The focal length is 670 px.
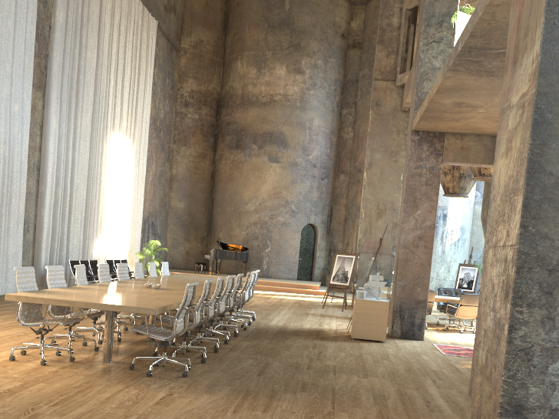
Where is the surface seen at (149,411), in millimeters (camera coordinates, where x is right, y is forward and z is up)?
(-1097, 5499, -1698)

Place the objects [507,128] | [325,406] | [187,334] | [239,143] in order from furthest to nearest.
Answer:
[239,143] → [187,334] → [325,406] → [507,128]

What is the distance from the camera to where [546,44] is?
5036 millimetres

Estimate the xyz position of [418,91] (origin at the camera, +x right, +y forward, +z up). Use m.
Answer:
(2.52, 12.79, 2.12)

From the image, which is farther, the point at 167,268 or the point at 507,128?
the point at 167,268

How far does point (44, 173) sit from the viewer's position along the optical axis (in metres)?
15.4

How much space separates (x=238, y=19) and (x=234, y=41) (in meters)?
0.81

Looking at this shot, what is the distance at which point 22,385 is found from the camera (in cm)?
603

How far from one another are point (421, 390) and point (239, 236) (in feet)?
63.6

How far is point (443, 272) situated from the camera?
2604 centimetres

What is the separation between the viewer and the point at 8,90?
13476mm

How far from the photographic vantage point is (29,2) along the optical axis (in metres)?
14.3

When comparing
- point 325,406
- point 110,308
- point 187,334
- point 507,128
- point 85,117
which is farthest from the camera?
point 85,117

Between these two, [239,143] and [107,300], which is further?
[239,143]

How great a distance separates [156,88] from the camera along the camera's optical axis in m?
24.3

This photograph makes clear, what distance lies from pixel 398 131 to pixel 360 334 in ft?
30.7

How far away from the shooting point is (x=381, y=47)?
2001 centimetres

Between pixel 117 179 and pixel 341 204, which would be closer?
pixel 117 179

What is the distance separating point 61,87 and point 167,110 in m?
9.99

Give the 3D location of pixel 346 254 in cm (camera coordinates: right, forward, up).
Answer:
(180, 1810, -121)

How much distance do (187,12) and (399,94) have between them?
445 inches

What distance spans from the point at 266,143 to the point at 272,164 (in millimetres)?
821

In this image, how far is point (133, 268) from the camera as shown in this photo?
2226 centimetres
